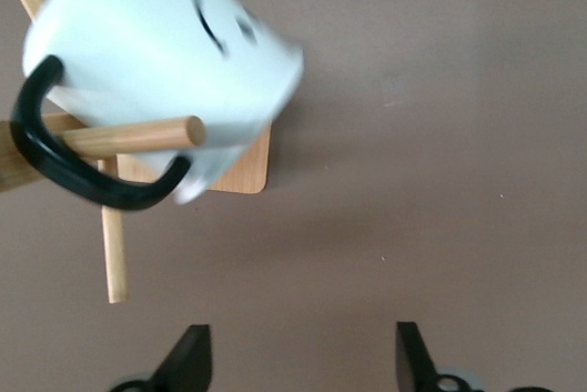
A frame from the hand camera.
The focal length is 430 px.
How far is the fingertip position from the handle seen at x=56, y=162 (millimetres)? -> 108 mm.
gripper-frame offset to the white cup seen at x=154, y=43 (millimetres)? -> Left: 55 mm; up: 112 mm; forward: 3 mm.
